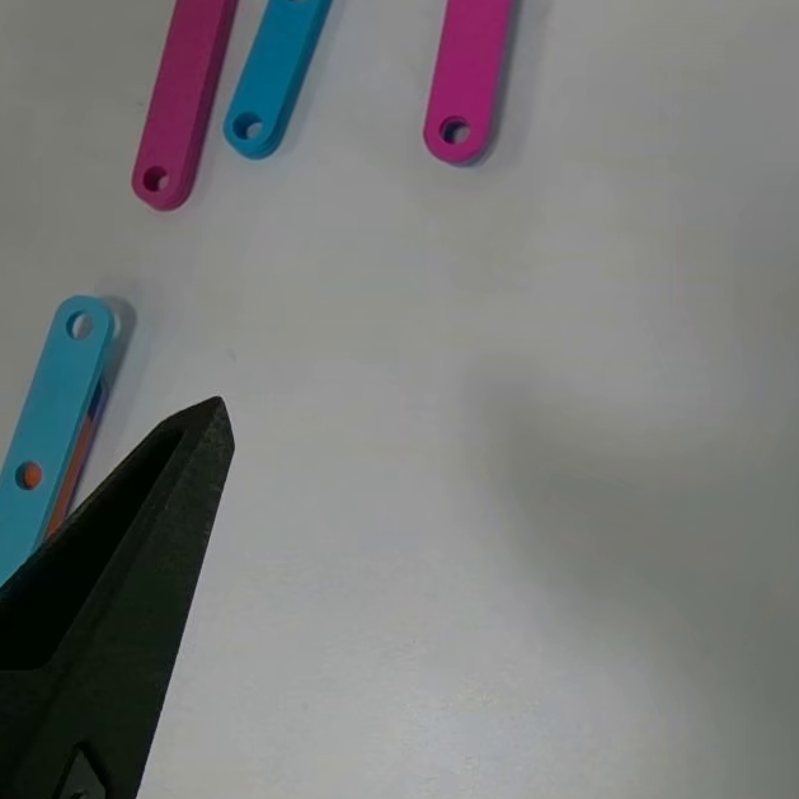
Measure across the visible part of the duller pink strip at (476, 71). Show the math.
Actual span ~ 2.1 cm
Edge pixels: (436, 64), (502, 76)
Span in the image = sqrt((502 - 436)**2 + (76 - 64)**2) = 67 px
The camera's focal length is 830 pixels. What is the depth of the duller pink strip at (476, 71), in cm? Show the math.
Depth = focal length * actual span / span in the image = 830 * 2.1 / 67 = 26.0 cm
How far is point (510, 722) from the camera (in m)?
0.236
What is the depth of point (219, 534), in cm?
25.6
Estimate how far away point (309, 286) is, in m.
0.265
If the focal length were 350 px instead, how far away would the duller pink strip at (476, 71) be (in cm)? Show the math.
Depth = focal length * actual span / span in the image = 350 * 2.1 / 67 = 11.0 cm
